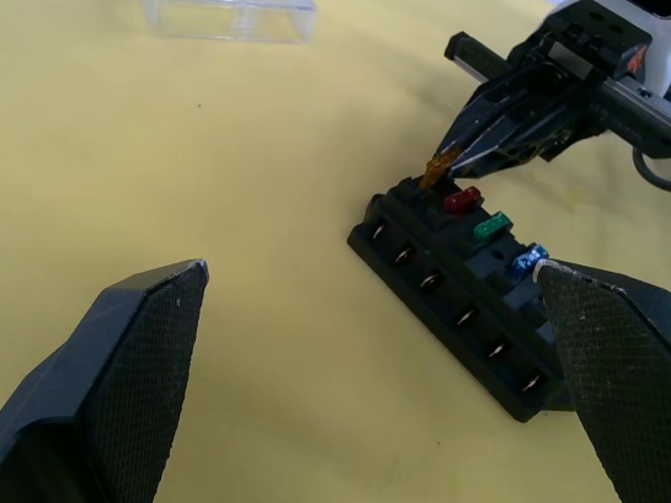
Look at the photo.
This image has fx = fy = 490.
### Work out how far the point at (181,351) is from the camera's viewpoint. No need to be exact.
0.09 metres

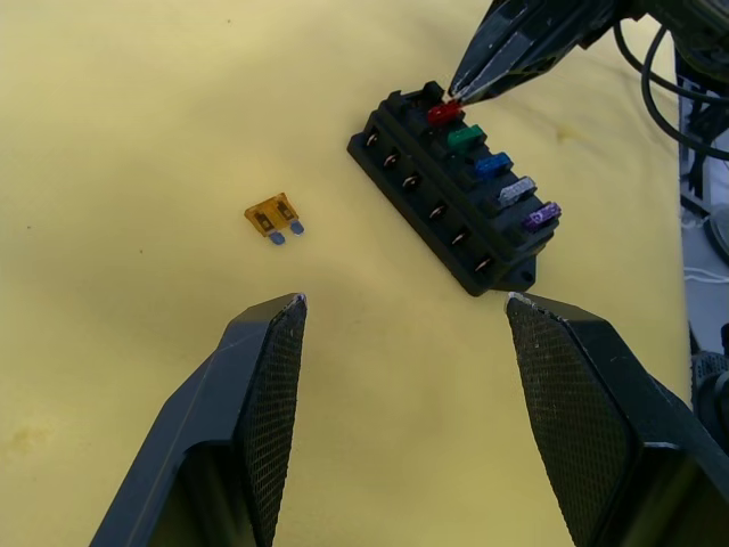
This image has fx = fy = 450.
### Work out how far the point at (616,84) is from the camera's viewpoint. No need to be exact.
0.30 metres

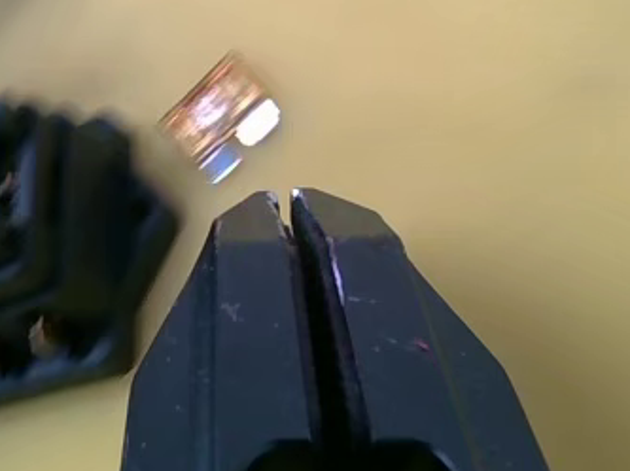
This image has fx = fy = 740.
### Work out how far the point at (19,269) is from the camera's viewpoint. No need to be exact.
0.12 metres

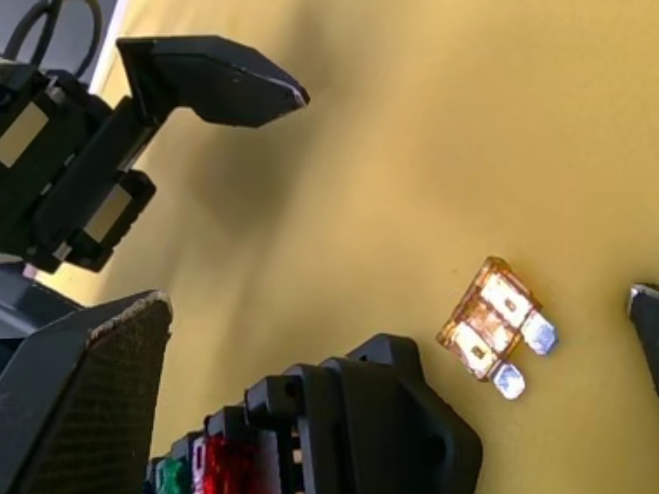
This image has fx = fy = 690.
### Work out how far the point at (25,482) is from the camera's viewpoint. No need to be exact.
0.06 metres

